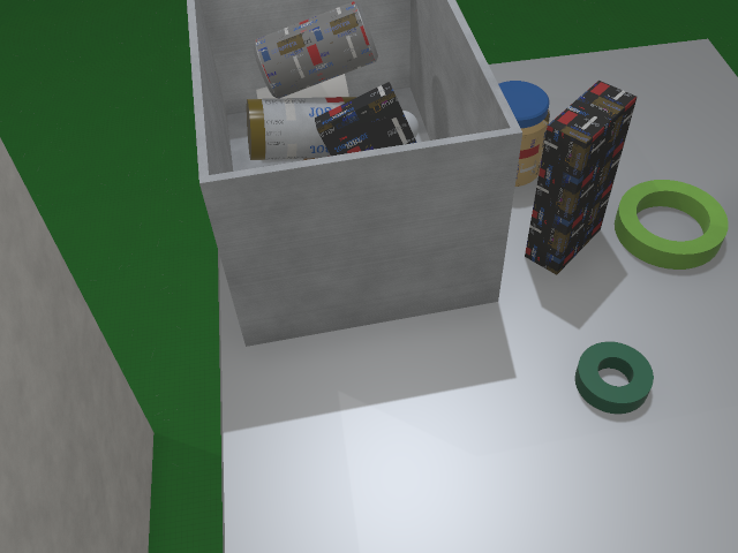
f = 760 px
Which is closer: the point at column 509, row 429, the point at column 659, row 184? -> the point at column 509, row 429
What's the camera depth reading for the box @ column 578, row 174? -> ~69.5 cm
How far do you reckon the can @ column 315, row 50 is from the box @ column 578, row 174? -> ~30.1 cm
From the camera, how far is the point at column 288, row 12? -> ~90.4 cm
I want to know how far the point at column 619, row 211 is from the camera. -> ~82.6 cm
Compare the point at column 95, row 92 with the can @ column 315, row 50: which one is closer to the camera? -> the can @ column 315, row 50
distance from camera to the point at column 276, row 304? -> ~72.0 cm
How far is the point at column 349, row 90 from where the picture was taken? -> ~100.4 cm
